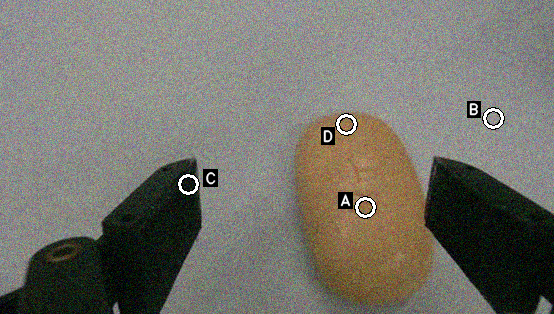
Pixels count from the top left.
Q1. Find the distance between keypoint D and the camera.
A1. 6.0 inches

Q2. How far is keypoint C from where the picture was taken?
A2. 3.5 inches

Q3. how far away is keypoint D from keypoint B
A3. 3.8 inches

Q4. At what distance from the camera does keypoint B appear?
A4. 7.0 inches

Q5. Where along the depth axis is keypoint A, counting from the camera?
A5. 5.2 inches

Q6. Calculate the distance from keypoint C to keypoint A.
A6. 3.0 inches

